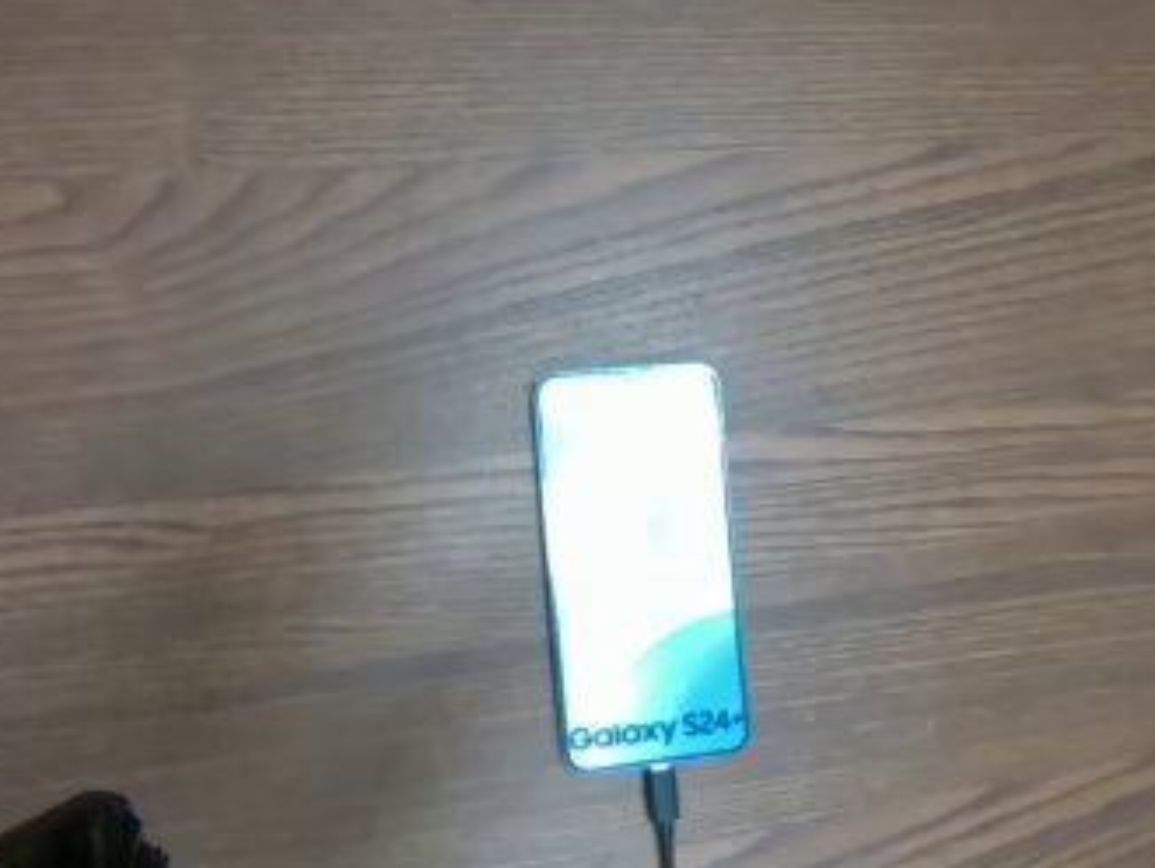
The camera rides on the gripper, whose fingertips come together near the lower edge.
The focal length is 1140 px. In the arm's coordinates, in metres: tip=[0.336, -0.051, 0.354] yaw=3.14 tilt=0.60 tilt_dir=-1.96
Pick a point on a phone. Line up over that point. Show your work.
Phone: at (628, 421)
Spot straight below the gripper: (469, 631)
Offset right in the picture ≈ 0.060 m
Offset up in the picture ≈ 0.083 m
Picture right, in the arm's axes = (cos(yaw), sin(yaw)) = (cos(3.14), sin(3.14)) = (-1.000, 0.002)
Picture up, in the arm's axes = (-sin(yaw), cos(yaw)) = (-0.002, -1.000)
Move = offset right × picture right + offset up × picture up = 0.060 × (-1.000, 0.002) + 0.083 × (-0.002, -1.000) = (-0.060, -0.083) m
New position = tip + move = (0.336, -0.051) + (-0.060, -0.083) = (0.276, -0.134) m
Length of the move = √((-0.060)² + (-0.083)²) = 0.102 m
Lined up before the move (within 0.02 m)? 0.102 ≥ 0.02, so no
